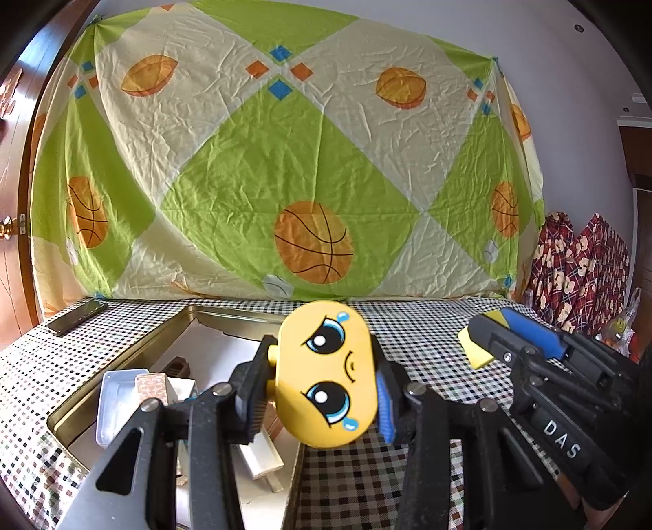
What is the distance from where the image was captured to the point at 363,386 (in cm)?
8.6

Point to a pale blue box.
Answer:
(114, 391)

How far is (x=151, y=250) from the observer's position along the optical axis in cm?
42.0

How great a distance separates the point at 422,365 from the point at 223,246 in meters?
0.39

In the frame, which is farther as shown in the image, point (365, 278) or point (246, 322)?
point (365, 278)

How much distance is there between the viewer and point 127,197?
375mm

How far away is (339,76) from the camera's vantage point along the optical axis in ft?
1.26

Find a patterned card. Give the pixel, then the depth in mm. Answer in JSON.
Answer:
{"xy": [150, 387], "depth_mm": 132}

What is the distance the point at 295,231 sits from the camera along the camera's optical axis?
1.483 ft

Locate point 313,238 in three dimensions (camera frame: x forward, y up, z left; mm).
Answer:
(462, 75, 10)

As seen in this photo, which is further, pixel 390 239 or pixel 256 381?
pixel 390 239

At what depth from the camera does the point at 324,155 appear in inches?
16.68

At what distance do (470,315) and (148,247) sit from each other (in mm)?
692

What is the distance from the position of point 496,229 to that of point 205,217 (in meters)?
0.70

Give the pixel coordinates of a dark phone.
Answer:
(75,317)

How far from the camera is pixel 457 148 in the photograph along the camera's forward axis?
1.538ft

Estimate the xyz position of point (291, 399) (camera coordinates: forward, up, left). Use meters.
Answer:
(0.082, -0.044, 0.010)

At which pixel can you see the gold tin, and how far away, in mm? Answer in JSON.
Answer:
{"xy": [122, 359], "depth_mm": 188}

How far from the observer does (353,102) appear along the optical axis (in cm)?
40.6

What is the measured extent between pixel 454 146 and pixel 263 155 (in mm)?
439

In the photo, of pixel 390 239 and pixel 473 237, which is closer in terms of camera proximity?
pixel 390 239
